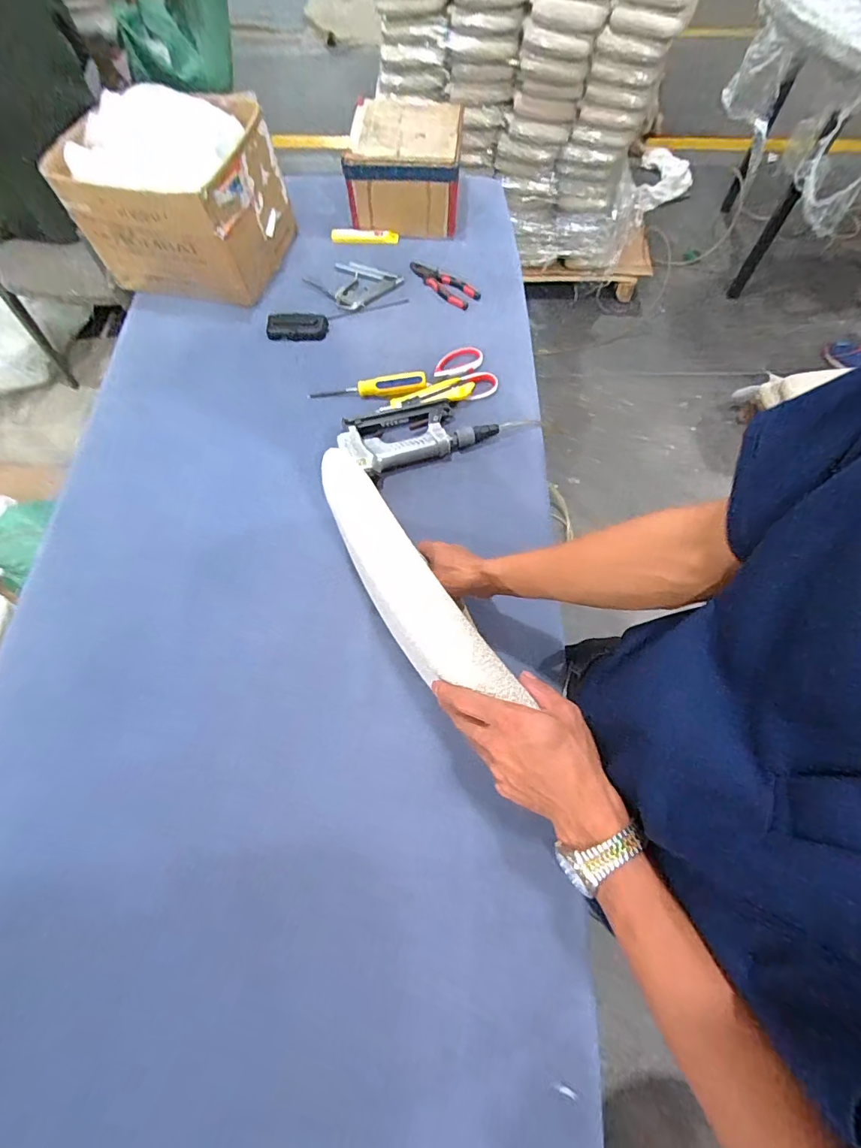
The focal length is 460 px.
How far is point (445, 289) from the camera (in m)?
0.891
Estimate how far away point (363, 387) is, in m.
0.766
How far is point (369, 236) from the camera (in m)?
0.937
